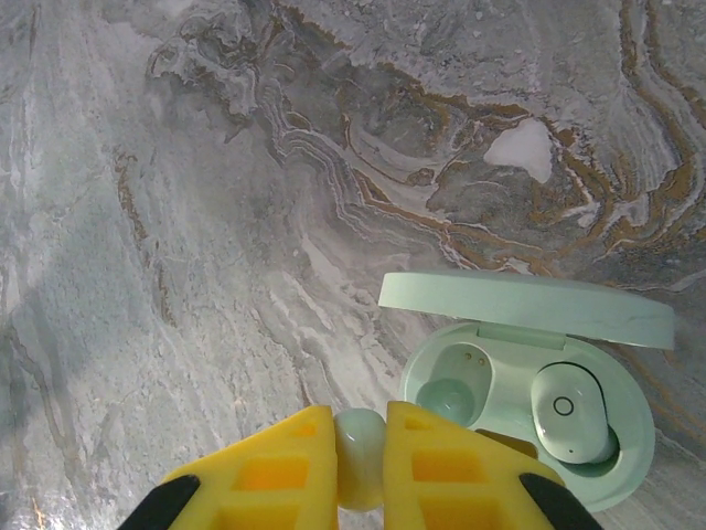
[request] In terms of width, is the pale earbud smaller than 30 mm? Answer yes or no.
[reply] Yes
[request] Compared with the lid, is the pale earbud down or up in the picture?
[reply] Down
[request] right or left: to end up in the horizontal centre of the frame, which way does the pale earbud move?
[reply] Left
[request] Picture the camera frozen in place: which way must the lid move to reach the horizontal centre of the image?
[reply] Left
